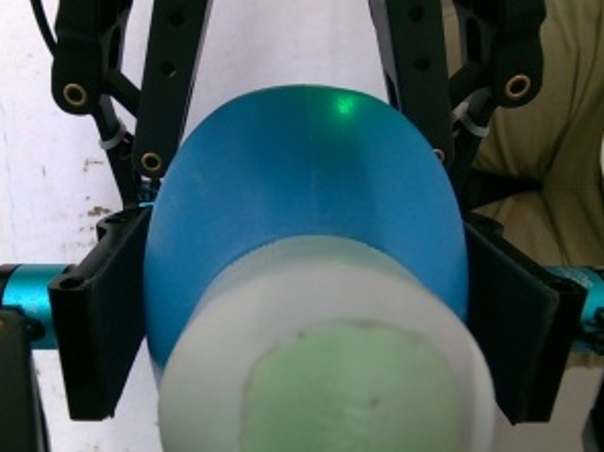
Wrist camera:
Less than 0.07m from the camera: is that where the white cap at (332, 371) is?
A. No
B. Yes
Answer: B
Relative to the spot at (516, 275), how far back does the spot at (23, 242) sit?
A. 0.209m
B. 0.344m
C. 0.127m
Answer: A
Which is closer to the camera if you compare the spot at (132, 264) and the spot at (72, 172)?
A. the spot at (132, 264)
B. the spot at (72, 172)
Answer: A
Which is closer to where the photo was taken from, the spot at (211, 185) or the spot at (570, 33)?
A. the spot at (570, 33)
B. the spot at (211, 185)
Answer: B
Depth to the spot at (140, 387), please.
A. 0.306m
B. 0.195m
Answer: A
